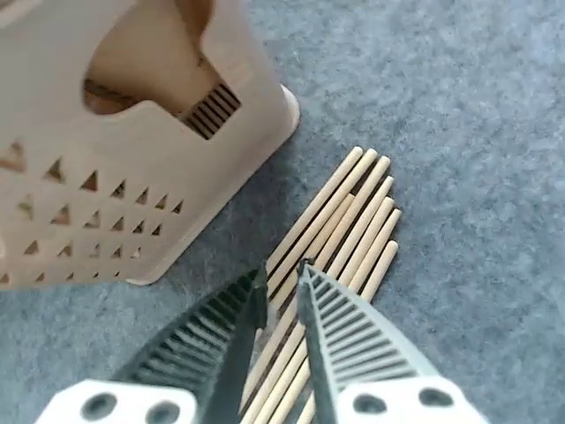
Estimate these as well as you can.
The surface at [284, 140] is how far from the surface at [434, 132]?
80 mm
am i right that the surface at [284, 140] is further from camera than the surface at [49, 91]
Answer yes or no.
yes
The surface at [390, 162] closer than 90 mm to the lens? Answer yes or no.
no
